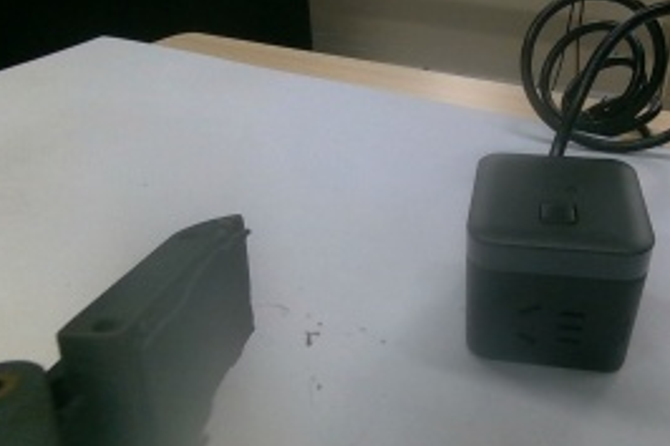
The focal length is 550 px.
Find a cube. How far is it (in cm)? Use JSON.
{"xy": [560, 260], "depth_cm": 17.2}
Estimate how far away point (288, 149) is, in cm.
34.9
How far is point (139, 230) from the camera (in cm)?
28.3
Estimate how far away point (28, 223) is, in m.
0.293
